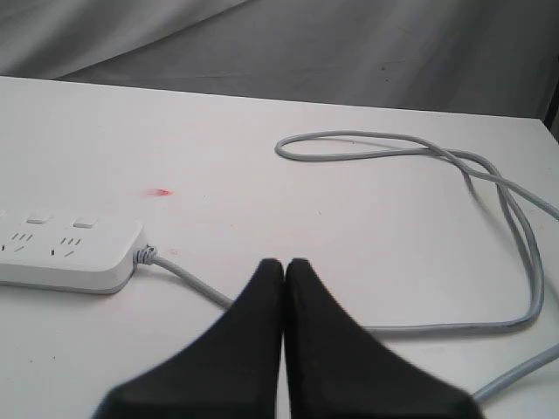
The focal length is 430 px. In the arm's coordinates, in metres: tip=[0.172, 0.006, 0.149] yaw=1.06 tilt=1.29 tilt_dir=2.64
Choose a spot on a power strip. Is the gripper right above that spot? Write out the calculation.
Power strip: pixel (65, 252)
Spot straight below the gripper: below the picture
Error right in the picture: about -0.169 m
Error up in the picture: about 0.170 m
Picture right, in the arm's axes = (cos(yaw), sin(yaw)) = (cos(1.06), sin(1.06)) = (0.489, 0.872)
Picture up, in the arm's axes = (-sin(yaw), cos(yaw)) = (-0.872, 0.489)
Move = error right * picture right + error up * picture up = -0.169 * (0.489, 0.872) + 0.170 * (-0.872, 0.489) = (-0.231, -0.064) m
Goal = tip + move = (0.172, 0.006) + (-0.231, -0.064) = (-0.059, -0.058) m
Distance to move = sqrt((-0.231)^2 + (-0.064)^2) = 0.240 m
Lined up (within 0.02 m)? 0.240 >= 0.02, so no
